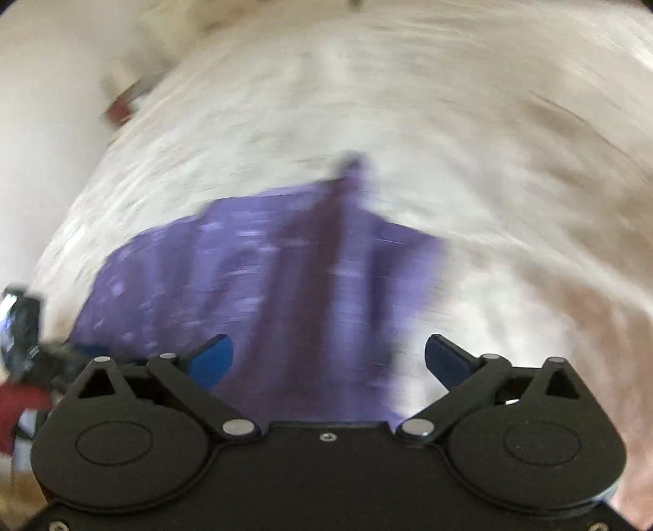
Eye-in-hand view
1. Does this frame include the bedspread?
yep
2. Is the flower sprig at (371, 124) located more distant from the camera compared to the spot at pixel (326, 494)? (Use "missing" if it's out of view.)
missing
